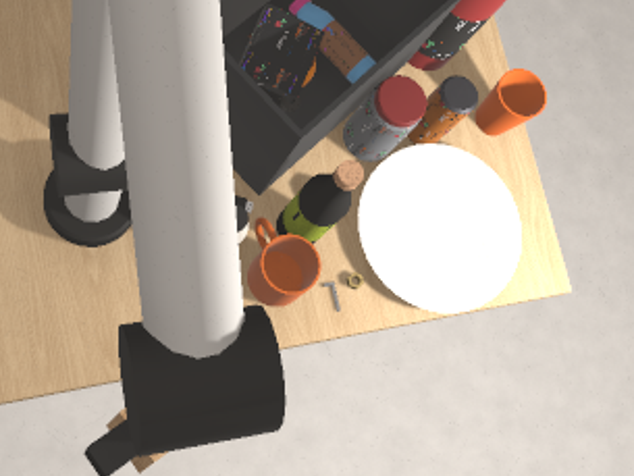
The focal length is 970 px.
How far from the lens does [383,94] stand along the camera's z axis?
46.98 inches

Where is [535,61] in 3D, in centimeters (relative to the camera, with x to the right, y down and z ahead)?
(57.9, -47.0, 257.2)

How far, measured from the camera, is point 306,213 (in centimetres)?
114.1

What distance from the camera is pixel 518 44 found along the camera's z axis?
2.57 meters

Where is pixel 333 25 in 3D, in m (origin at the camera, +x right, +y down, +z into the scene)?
(0.022, -0.288, 1.309)

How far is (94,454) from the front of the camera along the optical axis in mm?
749

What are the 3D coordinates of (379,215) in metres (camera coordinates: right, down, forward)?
(0.083, -0.031, 1.297)

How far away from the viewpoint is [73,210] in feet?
3.75

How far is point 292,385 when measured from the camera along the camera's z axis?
217.6 cm

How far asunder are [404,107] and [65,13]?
0.46 m

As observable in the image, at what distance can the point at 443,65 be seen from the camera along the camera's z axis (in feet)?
4.55

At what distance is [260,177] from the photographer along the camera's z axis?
1.22 m

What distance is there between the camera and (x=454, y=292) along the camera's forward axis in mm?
1297
